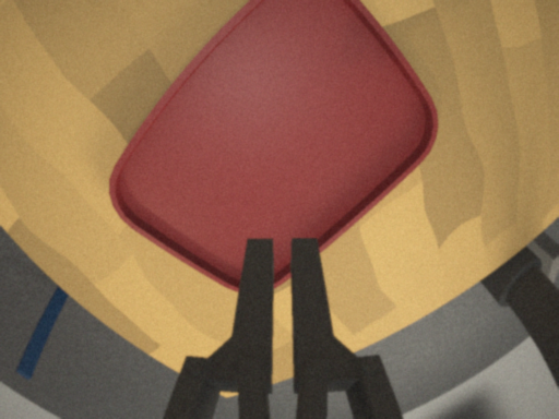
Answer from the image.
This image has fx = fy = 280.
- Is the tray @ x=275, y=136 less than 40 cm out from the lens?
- Yep
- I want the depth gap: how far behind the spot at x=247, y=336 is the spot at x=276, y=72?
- 7.3 cm
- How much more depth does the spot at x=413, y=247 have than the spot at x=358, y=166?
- 5.0 cm
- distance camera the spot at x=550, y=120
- 18.5 cm
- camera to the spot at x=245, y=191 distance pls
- 18.3 cm
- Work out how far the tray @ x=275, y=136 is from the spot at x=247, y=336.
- 12.3 cm
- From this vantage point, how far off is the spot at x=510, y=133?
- 18.8 cm
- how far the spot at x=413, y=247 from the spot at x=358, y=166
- 10.4 cm
